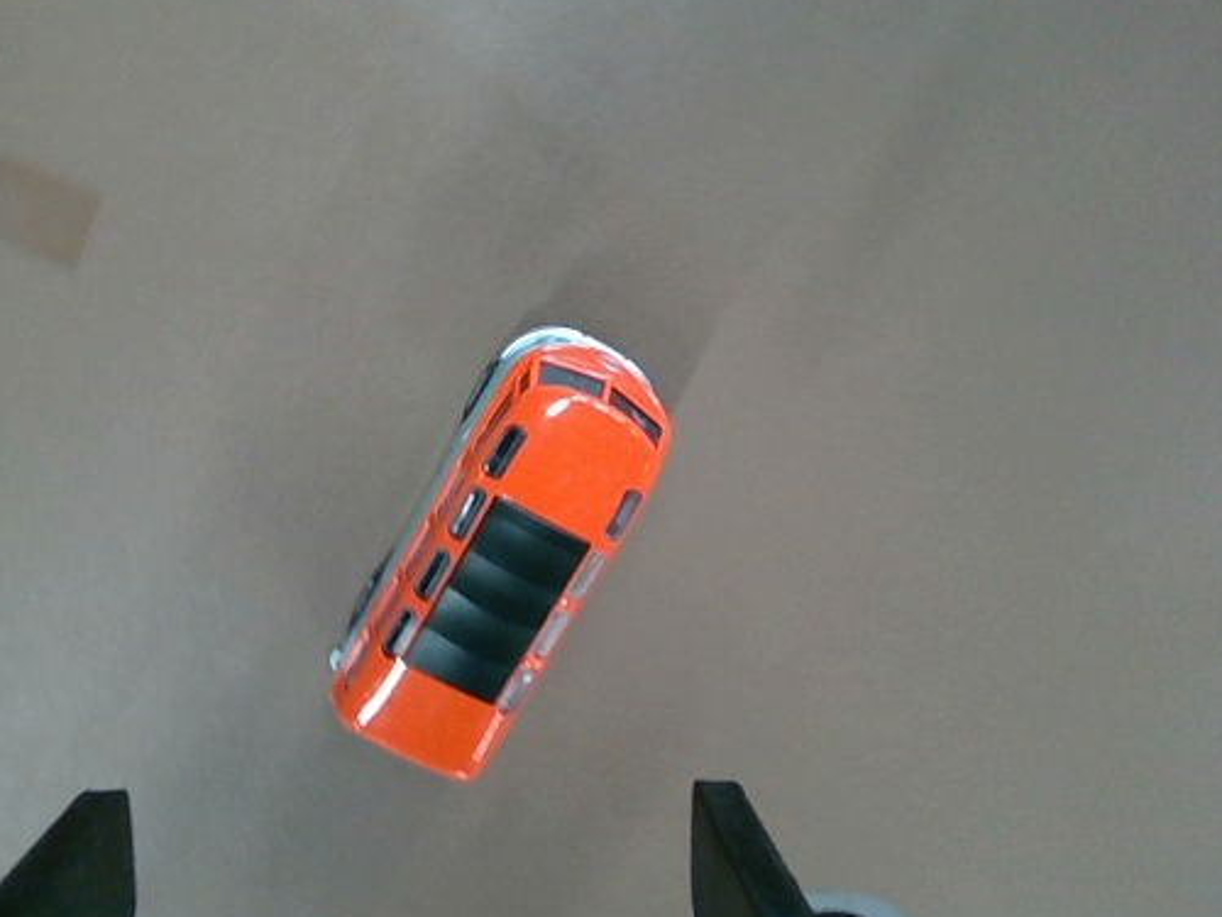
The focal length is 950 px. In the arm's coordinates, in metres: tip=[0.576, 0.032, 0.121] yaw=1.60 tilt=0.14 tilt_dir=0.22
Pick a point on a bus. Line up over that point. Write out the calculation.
Bus: pixel (504, 573)
Going straight down, the gripper lands at: (427, 621)
Error right in the image ~ 0.019 m
Error up in the image ~ 0.012 m
Image right, in the arm's axes = (cos(yaw), sin(yaw)) = (cos(1.60), sin(1.60)) = (-0.029, 1.000)
Image up, in the arm's axes = (-sin(yaw), cos(yaw)) = (-1.000, -0.029)
Move = error right * image right + error up * image up = 0.019 * (-0.029, 1.000) + 0.012 * (-1.000, -0.029) = (-0.013, 0.019) m
Target = tip + move = (0.576, 0.032) + (-0.013, 0.019) = (0.563, 0.051) m
Distance to move = sqrt((-0.013)**2 + 0.019**2) = 0.023 m
Lined up before the move (within 0.02 m)? 0.023 >= 0.02, so no
